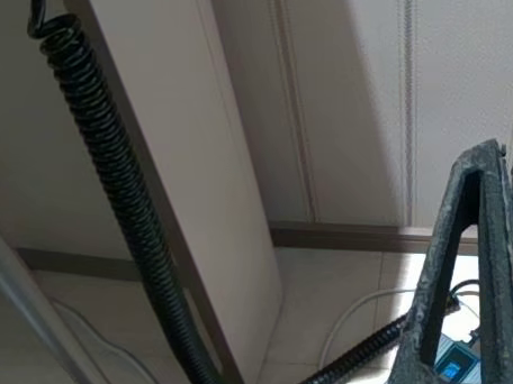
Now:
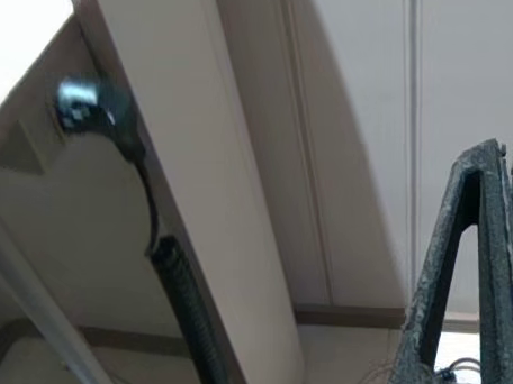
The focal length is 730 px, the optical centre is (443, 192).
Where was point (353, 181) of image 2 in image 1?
[336, 44]
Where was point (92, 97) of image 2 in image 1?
out of view
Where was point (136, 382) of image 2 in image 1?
[86, 311]
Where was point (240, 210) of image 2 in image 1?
[189, 48]
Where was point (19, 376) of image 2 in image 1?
out of view
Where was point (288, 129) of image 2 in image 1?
out of view
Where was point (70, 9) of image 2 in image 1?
out of view
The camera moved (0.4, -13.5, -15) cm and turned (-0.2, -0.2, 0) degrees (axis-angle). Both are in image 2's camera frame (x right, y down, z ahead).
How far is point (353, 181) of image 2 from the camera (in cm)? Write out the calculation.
Match in image 1: (336, 44)
Lens distortion: small
Corrected for the turn = (336, 44) rotated by (0.2, 0.2, 0) degrees = (339, 41)
Shift in y = 41 - 181 = -140 px
Pixels from centre = 41 - 192 = -151 px
Depth = (focal length * move down - pixels from centre * move ahead) / shift = (730 * (-13.5) - (-151) * (-15)) / (-140) = (-9855 - 2265) / (-140) = -12120 / (-140) = 86.6 cm
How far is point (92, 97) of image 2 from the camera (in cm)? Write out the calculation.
Match in image 1: out of view, so can't triangulate
Depth: about 42.7 cm
